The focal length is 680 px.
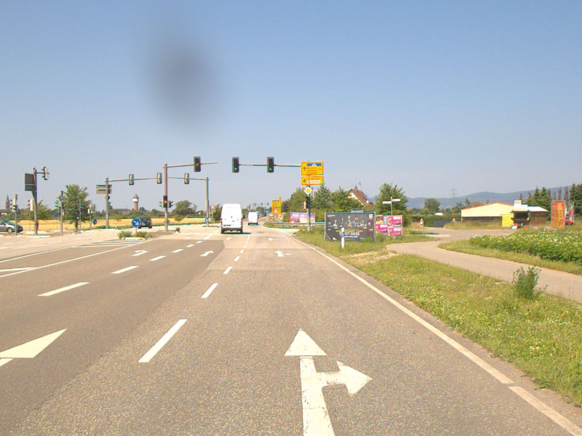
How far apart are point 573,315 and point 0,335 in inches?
320

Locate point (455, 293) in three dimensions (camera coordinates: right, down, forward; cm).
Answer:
(322, 141, 1321)

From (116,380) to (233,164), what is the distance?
57907mm

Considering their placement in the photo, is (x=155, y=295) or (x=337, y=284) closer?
(x=155, y=295)

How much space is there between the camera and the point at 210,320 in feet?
33.8

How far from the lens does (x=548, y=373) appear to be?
21.3 ft

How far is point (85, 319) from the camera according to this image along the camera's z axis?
33.7 ft

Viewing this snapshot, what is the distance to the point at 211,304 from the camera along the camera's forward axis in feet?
40.3

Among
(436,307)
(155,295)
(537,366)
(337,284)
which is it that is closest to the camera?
(537,366)

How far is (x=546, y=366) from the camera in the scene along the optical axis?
261 inches

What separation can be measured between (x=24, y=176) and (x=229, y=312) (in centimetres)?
6335

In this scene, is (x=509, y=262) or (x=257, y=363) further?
(x=509, y=262)

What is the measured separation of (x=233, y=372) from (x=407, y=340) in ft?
8.77

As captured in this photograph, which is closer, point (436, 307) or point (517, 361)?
point (517, 361)

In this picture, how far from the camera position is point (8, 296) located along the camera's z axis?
1336 centimetres

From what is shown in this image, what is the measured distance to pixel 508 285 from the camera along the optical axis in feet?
49.6

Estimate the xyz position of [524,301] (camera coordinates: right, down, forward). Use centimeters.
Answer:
(431, 148, 1246)

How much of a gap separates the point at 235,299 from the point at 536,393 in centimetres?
775

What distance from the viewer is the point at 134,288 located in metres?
15.1

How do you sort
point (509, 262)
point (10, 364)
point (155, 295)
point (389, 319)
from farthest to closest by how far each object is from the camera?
point (509, 262) > point (155, 295) > point (389, 319) > point (10, 364)

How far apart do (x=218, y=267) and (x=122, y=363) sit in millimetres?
14784

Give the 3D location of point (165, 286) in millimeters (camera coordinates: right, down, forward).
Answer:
(-2862, 1488, 15506)

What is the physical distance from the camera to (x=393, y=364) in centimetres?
713
